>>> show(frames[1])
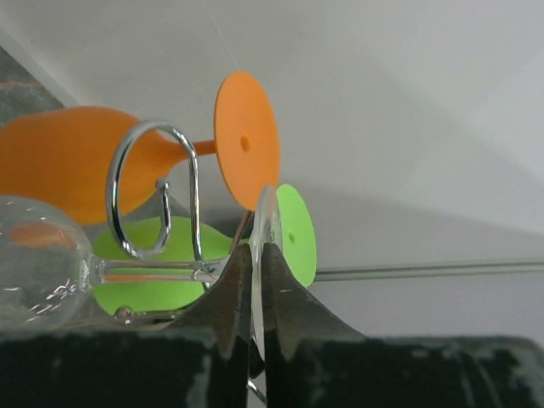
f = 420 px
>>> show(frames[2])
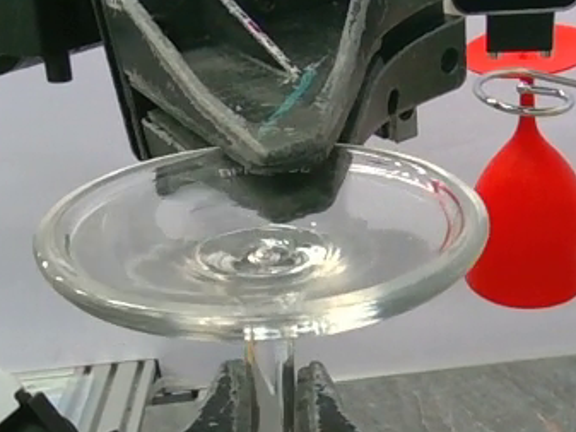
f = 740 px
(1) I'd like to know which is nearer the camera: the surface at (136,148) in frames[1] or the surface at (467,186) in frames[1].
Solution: the surface at (136,148) in frames[1]
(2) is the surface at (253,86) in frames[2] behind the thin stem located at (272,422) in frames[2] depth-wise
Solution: yes
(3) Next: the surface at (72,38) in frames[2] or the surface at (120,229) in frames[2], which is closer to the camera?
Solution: the surface at (120,229) in frames[2]
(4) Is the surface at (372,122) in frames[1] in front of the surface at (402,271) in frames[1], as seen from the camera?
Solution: yes
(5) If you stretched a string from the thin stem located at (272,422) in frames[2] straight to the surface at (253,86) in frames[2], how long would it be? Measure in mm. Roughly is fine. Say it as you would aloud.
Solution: seventy-seven millimetres
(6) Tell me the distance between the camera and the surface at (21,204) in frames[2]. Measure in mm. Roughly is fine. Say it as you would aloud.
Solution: seven hundred thirty-five millimetres
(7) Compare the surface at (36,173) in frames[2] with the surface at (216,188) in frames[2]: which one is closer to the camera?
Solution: the surface at (216,188) in frames[2]
